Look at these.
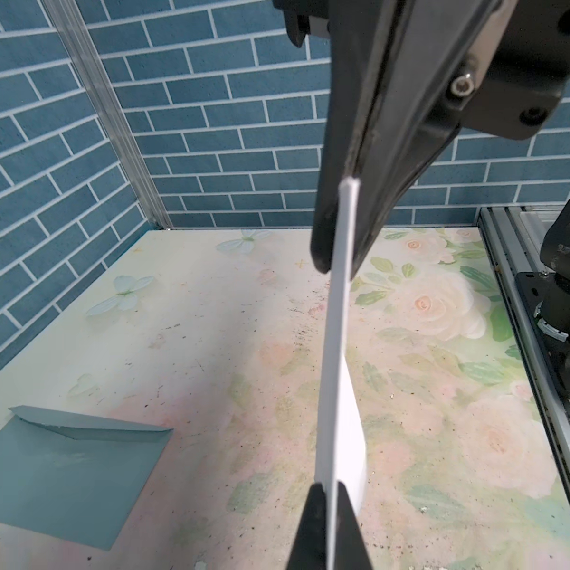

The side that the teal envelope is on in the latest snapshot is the left.
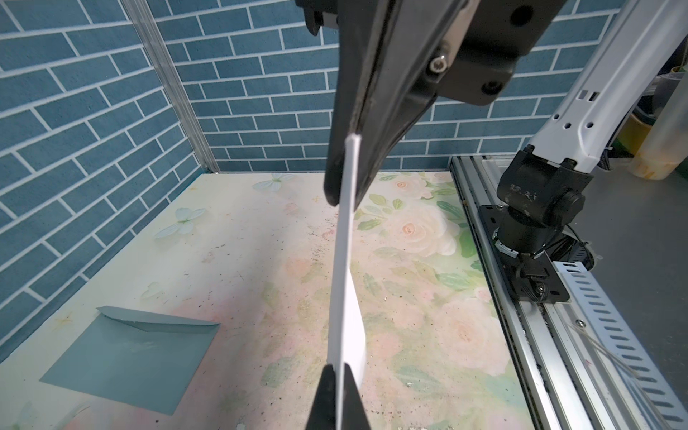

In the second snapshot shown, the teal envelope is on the left.
